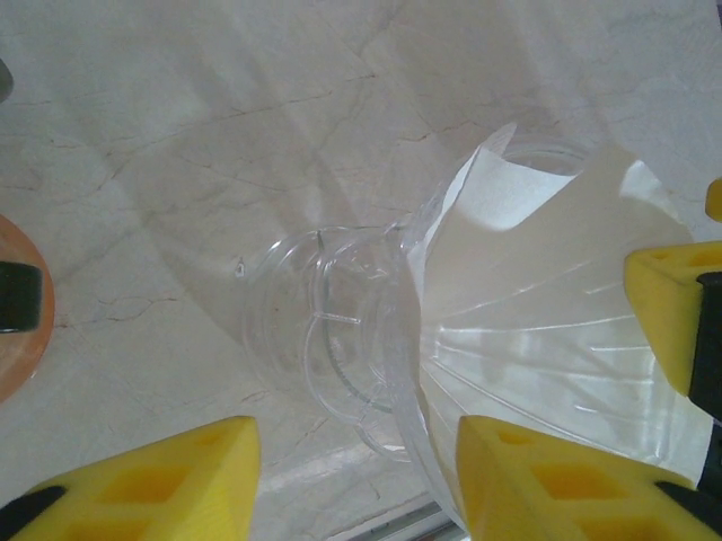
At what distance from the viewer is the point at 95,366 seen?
0.704 feet

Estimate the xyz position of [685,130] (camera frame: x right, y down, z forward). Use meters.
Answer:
(0.344, -0.148, 0.455)

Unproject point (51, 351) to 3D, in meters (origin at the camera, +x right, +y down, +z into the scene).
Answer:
(-0.143, 0.037, 0.207)

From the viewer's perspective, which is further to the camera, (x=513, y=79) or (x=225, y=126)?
(x=513, y=79)

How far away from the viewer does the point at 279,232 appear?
0.855 feet

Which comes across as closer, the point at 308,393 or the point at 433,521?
the point at 308,393

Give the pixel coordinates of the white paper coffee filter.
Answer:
(542, 304)

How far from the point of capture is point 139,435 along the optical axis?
22.0 centimetres

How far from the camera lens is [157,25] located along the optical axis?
0.242 meters

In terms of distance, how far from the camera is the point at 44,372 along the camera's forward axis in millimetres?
206

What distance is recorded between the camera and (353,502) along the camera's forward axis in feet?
0.866

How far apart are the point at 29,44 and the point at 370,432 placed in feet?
0.908

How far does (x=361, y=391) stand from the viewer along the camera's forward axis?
273 mm

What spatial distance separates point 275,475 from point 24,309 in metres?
0.194

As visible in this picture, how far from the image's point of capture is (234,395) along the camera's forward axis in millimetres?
241

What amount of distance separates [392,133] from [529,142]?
0.126 meters

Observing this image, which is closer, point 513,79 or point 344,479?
point 344,479

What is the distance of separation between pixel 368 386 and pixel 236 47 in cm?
21.9
